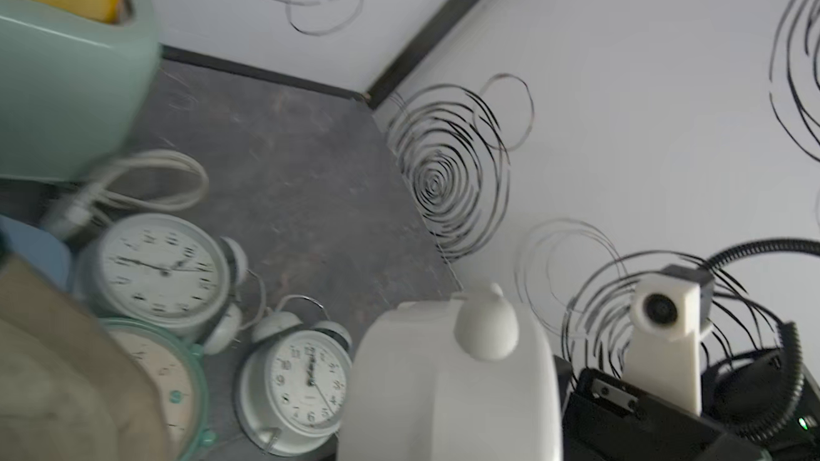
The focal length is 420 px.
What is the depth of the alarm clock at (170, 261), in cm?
37.7
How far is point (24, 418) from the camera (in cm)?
21.5
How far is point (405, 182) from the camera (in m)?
0.81
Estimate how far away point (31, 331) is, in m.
0.18
